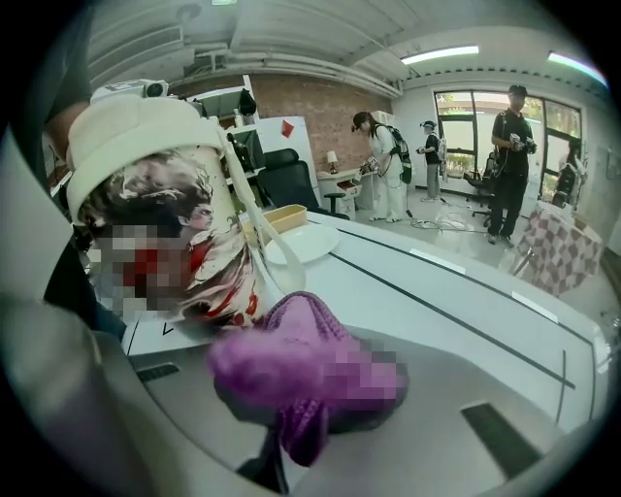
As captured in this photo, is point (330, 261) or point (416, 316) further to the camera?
point (330, 261)

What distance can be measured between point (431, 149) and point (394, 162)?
1.494 meters

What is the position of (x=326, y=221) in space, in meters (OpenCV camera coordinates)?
(0.040, -0.085, 0.404)

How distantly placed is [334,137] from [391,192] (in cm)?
158.0

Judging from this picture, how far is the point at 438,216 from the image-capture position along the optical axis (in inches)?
75.89

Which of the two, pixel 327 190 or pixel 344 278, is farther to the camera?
pixel 327 190

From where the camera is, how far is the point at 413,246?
229 millimetres

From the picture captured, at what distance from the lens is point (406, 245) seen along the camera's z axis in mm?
237

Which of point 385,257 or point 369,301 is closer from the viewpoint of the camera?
point 369,301

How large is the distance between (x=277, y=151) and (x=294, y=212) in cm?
128.4

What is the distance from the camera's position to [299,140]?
1.466 metres

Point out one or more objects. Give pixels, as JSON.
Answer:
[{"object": "drink container", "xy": [183, 209]}]

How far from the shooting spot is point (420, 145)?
2817mm

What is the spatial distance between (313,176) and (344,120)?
6.072ft

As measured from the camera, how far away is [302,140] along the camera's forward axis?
1.485 meters

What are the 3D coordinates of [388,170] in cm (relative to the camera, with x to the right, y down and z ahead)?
(97.1, -103.8, 160.5)

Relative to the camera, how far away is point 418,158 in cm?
302.8

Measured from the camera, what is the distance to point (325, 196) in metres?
1.488
